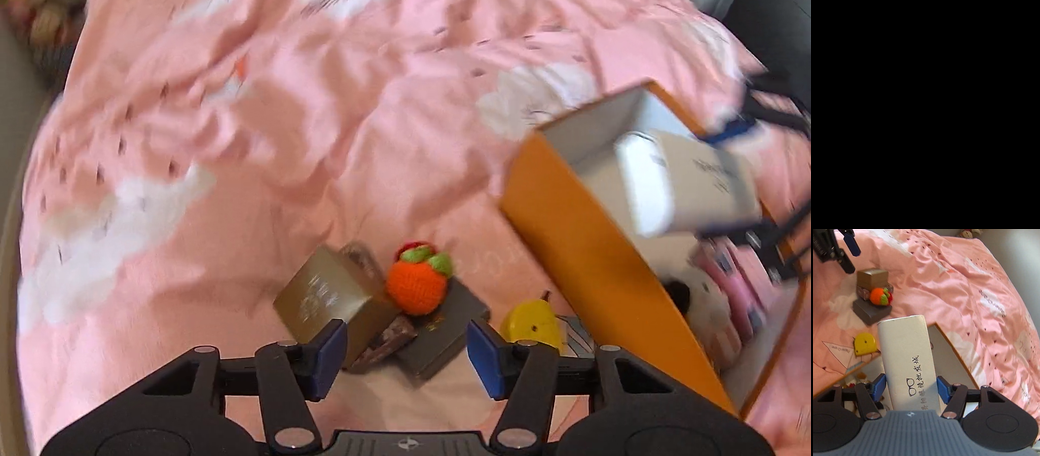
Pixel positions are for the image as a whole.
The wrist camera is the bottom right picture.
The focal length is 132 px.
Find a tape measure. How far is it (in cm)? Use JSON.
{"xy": [864, 343], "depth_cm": 29.2}
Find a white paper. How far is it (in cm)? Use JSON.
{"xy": [906, 345], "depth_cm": 13.0}
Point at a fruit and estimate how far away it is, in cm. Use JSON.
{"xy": [878, 296], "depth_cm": 27.8}
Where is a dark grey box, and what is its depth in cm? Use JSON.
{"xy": [872, 311], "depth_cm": 28.9}
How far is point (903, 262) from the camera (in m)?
0.342
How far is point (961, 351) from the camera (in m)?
0.366
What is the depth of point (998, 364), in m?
0.435
